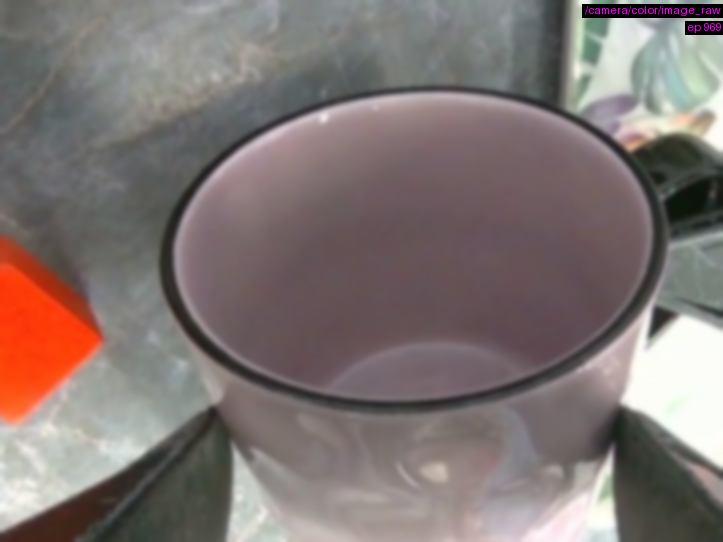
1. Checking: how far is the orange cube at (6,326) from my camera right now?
Approx. 0.153 meters
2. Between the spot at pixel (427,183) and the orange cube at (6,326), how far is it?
Approx. 0.090 meters
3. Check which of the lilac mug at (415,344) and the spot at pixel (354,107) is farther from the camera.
The lilac mug at (415,344)
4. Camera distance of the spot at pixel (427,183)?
Approx. 0.166 meters
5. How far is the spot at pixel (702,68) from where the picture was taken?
Approx. 0.235 meters
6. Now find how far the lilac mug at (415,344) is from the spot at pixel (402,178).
Approx. 0.042 meters
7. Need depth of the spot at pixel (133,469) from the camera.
Approx. 0.112 meters
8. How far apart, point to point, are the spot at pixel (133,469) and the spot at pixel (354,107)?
Approx. 0.084 meters
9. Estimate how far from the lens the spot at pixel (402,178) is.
Approx. 0.166 meters
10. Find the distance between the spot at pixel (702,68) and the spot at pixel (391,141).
Approx. 0.132 meters
